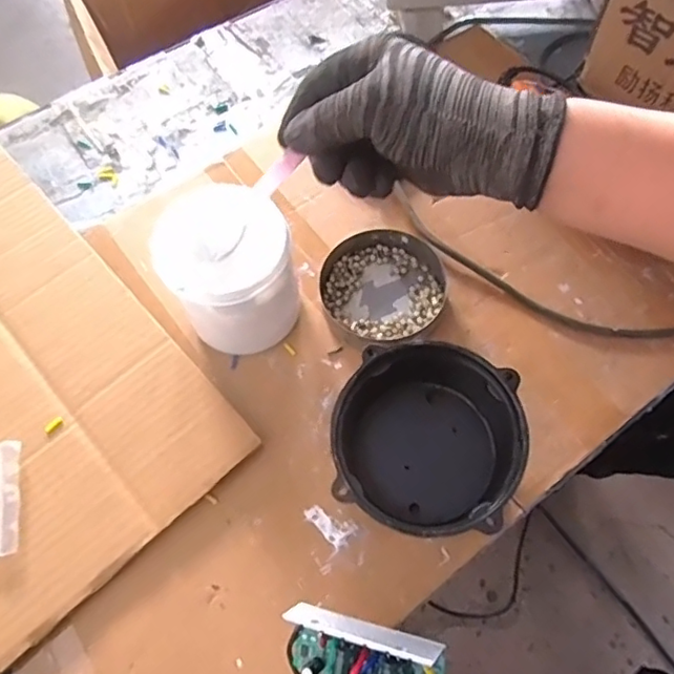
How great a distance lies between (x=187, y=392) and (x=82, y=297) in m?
0.135

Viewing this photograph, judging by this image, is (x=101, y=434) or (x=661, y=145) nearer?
(x=661, y=145)

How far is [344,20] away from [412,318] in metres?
0.395

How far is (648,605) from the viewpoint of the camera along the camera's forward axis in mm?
908

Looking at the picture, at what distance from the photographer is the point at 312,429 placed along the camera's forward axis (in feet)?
1.599

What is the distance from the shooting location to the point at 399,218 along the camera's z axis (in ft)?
1.856

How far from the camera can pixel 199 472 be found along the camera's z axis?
46.3 centimetres

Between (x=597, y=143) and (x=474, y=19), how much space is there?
0.471 meters

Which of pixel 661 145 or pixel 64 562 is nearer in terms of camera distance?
pixel 661 145

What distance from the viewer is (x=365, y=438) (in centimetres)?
45.9

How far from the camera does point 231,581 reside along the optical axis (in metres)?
0.440

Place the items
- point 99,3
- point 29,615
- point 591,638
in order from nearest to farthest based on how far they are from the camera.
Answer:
point 29,615
point 591,638
point 99,3

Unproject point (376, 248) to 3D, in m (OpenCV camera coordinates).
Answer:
(0.036, -0.080, 0.546)

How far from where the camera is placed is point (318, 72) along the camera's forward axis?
0.366 meters

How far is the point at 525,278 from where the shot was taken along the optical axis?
53.7 centimetres

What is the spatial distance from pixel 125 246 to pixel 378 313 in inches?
9.51

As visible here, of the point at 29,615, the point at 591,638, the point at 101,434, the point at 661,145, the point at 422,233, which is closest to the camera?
the point at 661,145

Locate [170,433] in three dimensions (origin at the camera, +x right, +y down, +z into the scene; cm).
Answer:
(-12.5, 7.2, 47.6)

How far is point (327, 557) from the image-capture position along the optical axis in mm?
442

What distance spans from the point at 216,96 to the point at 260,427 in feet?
1.234

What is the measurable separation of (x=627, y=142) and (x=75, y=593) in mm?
446

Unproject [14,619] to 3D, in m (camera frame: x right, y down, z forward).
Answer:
(-0.213, 0.187, 0.429)
